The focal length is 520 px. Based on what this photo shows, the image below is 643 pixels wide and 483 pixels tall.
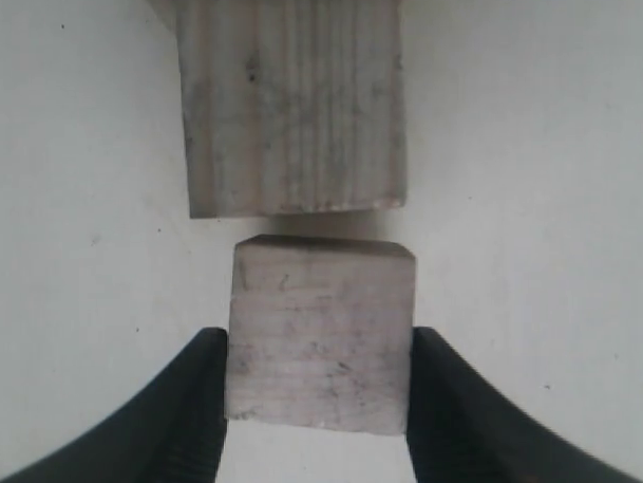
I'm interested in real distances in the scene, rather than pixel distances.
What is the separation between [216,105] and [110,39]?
2.68 inches

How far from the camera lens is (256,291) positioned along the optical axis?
0.337 ft

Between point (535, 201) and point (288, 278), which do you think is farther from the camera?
point (535, 201)

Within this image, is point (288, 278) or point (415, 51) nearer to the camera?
point (288, 278)

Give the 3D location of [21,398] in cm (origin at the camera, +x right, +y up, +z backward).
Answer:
(-8.5, -4.5, -15.0)

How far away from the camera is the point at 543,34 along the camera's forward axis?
0.152 meters

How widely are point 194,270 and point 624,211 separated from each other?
0.126m

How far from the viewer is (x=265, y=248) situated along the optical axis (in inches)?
4.04

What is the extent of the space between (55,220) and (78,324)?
0.030m

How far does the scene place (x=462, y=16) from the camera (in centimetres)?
15.0

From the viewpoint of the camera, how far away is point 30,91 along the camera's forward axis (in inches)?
5.76

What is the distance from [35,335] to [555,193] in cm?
15.5

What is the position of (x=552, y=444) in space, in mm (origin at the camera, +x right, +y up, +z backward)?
(32, -28, -75)

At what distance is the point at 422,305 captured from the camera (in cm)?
15.2

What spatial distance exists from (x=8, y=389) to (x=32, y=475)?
10.1 cm

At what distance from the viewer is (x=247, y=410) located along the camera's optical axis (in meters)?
0.103

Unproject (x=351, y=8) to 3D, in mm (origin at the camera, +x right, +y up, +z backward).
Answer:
(6, 45, -101)

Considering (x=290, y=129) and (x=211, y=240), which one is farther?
(x=211, y=240)

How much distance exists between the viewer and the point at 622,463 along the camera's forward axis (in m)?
0.158

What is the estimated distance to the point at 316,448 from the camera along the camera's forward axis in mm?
154

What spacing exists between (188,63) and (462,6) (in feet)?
0.296
